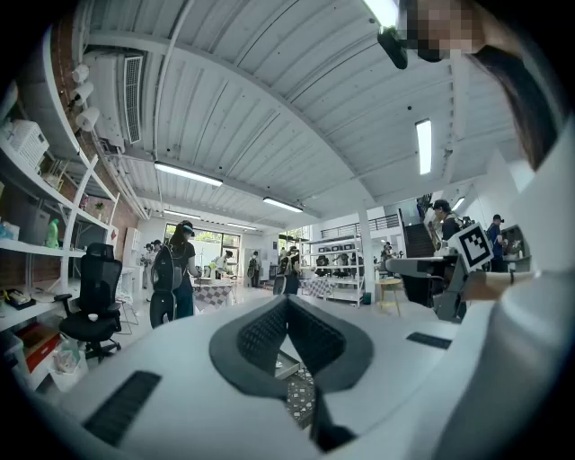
Question: Which one is more distant from the lens: point [307, 280] or point [409, 252]?
Answer: point [409, 252]

Question: Depth to point [209, 113], please. Measure in m.
Answer: The depth is 1.29 metres.

Question: Let me know the depth of point [396, 148]. Measure in m.
Answer: 1.75 metres or so.

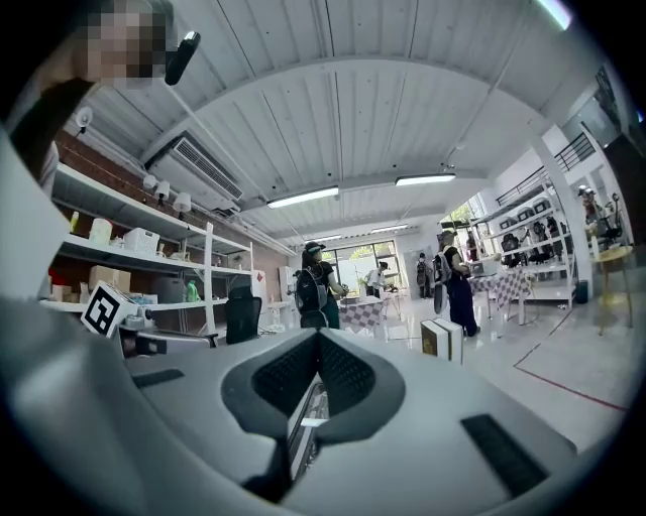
Question: Which one is more distant from the lens: point [426, 267] or point [411, 206]?
Answer: point [426, 267]

Question: Depth to point [448, 226], please. Measure in m.
Answer: The depth is 4.78 metres.

Question: Let me know the depth of point [441, 199]. Measure in m.
Answer: 3.41 metres or so.

